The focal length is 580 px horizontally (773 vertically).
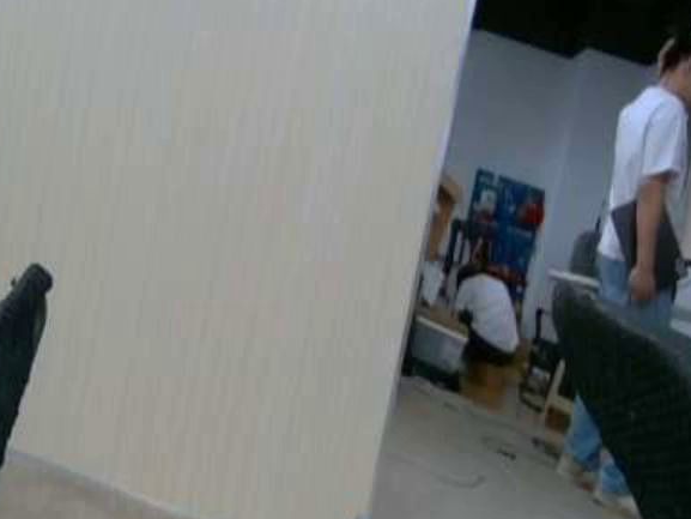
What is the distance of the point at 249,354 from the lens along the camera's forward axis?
121.8cm

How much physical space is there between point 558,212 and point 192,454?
4910mm

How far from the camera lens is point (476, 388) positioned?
4.47 meters

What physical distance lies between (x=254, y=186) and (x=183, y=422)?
15.91 inches

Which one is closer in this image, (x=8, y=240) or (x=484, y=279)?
(x=8, y=240)

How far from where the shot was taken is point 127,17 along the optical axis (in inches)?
46.63

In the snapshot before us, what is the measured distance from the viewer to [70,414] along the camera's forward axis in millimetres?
1183

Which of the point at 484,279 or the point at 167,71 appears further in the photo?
the point at 484,279

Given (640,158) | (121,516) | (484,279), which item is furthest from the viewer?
(484,279)

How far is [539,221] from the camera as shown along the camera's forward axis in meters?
5.46

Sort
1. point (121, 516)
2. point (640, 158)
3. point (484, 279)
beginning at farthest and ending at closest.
point (484, 279), point (640, 158), point (121, 516)

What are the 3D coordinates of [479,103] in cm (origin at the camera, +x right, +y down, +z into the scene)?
(122.1, -108.1, 580.9)

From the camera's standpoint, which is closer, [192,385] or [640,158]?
[192,385]

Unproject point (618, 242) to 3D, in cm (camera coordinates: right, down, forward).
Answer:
(113.0, -4.6, 265.8)

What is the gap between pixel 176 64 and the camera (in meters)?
1.20

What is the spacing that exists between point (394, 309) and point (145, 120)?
59.7 cm

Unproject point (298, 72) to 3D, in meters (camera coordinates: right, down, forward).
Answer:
(-0.100, -0.285, 1.220)

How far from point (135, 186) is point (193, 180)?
0.12 meters

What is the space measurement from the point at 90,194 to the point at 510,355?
4086mm

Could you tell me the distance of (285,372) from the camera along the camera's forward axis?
1.23m

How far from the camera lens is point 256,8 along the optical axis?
120.9 cm

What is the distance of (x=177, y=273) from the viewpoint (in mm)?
1202

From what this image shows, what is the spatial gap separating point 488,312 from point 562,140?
1.73 m
